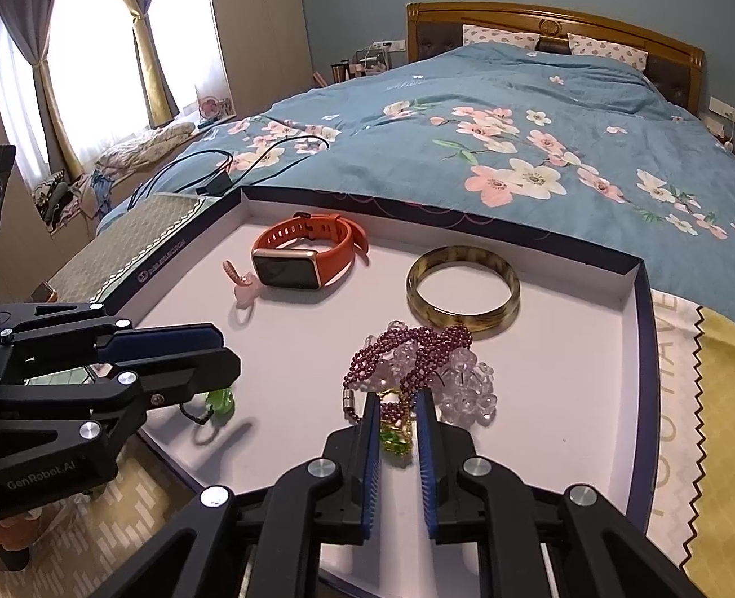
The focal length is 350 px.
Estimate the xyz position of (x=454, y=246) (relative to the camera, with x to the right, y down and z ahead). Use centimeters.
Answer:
(5.2, -3.2, 20.4)

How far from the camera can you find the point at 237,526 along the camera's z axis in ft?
0.204

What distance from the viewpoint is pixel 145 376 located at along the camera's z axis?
11.0 cm

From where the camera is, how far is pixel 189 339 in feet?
0.463

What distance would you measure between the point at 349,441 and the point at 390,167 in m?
0.416

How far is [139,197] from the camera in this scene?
31.00 inches

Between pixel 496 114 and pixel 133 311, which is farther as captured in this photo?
pixel 496 114

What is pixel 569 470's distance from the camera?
109 mm

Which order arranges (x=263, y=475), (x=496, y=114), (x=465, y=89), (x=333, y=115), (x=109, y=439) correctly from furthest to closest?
(x=333, y=115) > (x=465, y=89) > (x=496, y=114) > (x=263, y=475) > (x=109, y=439)

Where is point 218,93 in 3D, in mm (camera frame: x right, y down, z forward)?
(-1105, -1495, 2032)

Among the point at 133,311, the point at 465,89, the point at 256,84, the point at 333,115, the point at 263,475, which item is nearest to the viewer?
the point at 263,475

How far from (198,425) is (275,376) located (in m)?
0.048

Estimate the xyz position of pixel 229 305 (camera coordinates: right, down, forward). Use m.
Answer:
(-0.088, 0.003, 0.209)

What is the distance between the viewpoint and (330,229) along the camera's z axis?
0.234m

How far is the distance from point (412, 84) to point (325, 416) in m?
1.005

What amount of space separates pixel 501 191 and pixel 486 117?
31.4 cm

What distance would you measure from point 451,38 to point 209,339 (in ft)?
7.426

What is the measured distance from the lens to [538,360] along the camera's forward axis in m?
0.149

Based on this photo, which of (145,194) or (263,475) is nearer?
(263,475)

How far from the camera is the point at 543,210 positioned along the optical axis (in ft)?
1.184

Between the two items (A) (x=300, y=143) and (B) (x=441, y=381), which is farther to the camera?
(A) (x=300, y=143)

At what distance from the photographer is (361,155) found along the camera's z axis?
483 mm

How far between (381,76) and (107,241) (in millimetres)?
1327
